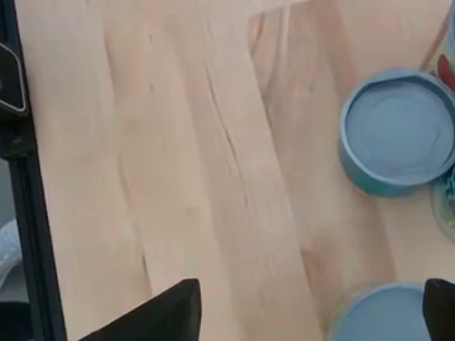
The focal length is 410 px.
[request] Facing the same way as the lens, would the blue-grey lid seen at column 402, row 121 be off to your right or left?
[reply] right
[request] A puck slides from the blue-grey lid horizontally toward the left border of the image. Will it go over the image's central vertical line?
[reply] yes
